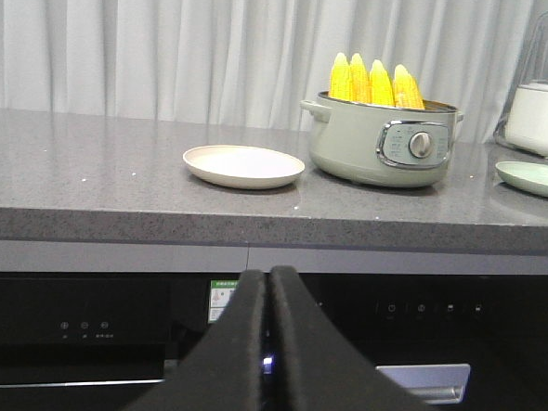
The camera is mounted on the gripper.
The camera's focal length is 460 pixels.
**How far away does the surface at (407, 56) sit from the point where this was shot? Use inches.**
47.4in

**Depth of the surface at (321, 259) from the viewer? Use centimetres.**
63.9cm

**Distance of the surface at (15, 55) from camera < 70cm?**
No

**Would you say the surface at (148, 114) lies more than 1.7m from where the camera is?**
No

